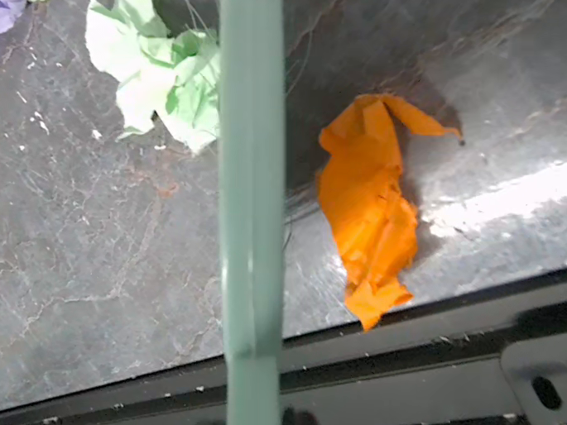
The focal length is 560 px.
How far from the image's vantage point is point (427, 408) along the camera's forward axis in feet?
0.73

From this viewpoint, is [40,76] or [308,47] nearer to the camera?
[308,47]

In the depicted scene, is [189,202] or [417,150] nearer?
[417,150]

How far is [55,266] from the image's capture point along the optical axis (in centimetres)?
31.6

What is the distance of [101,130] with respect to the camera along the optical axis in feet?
0.83

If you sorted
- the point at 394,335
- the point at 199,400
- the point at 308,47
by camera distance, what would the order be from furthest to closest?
the point at 199,400 → the point at 394,335 → the point at 308,47

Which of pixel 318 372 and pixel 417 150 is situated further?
pixel 318 372

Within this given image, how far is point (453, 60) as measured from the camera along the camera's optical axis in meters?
0.16

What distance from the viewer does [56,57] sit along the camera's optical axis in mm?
250

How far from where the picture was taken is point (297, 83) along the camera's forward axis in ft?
0.63

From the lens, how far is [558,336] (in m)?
0.17

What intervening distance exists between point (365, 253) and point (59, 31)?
6.55 inches

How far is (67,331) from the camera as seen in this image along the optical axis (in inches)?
13.23

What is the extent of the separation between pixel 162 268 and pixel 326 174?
0.392 feet

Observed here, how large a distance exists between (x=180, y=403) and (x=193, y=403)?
0.01 m

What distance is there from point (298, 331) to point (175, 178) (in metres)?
0.08

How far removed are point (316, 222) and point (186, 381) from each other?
0.13m

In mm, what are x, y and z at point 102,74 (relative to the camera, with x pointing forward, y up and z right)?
(238, 58, -82)

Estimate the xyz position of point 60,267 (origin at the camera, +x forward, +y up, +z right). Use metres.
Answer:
(0.314, -0.028, -0.127)

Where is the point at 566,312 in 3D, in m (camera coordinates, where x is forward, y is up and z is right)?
(0.174, -0.026, 0.082)

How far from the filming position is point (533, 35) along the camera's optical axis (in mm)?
150

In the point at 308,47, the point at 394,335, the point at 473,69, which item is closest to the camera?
the point at 473,69

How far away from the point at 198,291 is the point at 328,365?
65 mm
